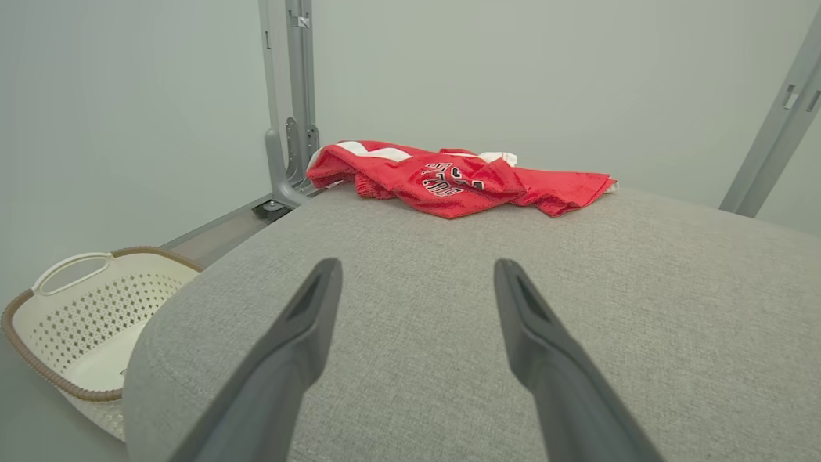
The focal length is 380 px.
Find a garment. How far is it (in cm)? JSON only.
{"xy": [452, 182], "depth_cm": 39.7}
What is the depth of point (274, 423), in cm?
6.9
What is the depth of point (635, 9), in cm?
64.5
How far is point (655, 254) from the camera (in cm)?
34.3
